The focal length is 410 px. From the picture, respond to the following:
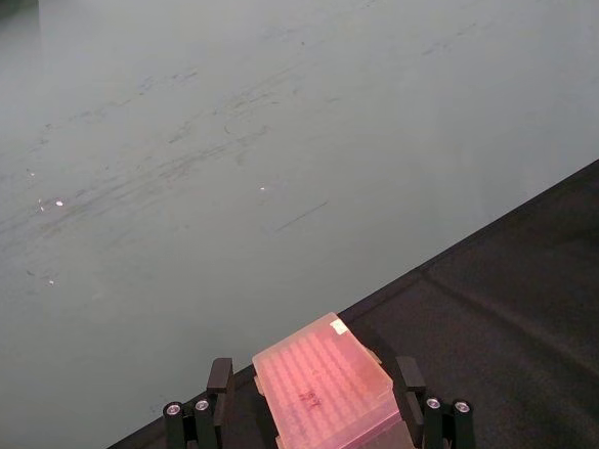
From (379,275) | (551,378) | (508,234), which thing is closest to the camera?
(551,378)

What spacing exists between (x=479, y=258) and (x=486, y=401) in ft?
0.556

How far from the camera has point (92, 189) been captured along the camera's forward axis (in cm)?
63.3

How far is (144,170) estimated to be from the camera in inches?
25.79

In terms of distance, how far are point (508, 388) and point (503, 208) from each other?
0.791 m

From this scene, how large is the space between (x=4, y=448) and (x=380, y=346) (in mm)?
695

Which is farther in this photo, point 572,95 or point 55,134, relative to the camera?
point 572,95

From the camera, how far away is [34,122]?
1.924ft

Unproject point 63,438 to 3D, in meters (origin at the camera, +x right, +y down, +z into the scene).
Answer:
(-0.410, 0.373, 0.694)

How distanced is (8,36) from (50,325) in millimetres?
443

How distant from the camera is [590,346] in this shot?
273 millimetres

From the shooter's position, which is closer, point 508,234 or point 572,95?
point 508,234

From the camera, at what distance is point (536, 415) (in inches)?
9.61

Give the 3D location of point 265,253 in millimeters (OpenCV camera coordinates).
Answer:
(-64, 54, 762)

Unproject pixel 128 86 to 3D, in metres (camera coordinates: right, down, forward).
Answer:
(-0.269, -0.218, 0.622)

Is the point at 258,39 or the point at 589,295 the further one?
the point at 258,39

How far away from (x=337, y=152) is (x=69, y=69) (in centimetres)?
46.6

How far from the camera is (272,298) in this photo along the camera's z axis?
2.583 feet

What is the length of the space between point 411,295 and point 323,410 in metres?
0.184

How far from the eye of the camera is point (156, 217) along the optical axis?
0.676m

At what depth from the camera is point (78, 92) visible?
600 millimetres

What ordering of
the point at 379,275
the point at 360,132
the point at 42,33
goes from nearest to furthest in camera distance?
the point at 42,33
the point at 360,132
the point at 379,275

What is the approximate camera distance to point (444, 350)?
31.6cm
